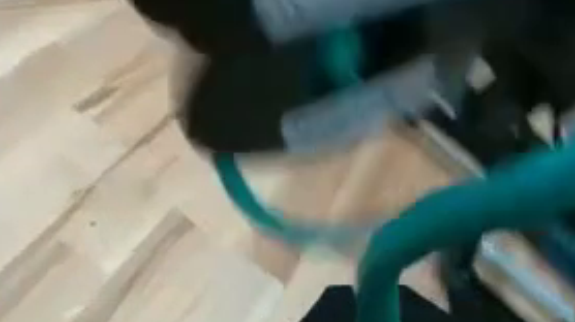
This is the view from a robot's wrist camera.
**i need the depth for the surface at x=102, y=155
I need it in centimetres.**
Depth: 41.3 cm.

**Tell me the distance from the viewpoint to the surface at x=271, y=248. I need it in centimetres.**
The depth is 43.8 cm.

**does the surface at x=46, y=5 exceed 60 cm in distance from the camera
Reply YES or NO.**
NO.

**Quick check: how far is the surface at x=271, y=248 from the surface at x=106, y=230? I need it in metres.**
Somewhere around 0.111 m.

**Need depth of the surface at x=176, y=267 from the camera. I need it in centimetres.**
About 39.1 cm from the camera.

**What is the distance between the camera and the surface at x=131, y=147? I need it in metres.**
It's roughly 0.429 m from the lens.

